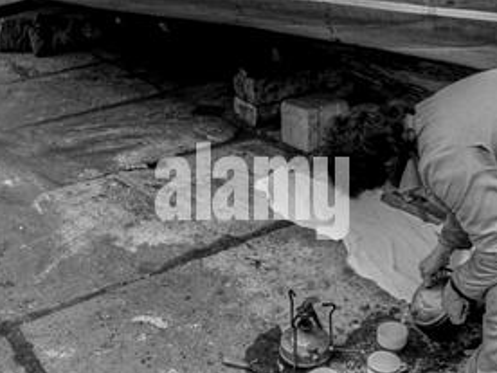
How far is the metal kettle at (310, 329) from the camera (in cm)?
300.8
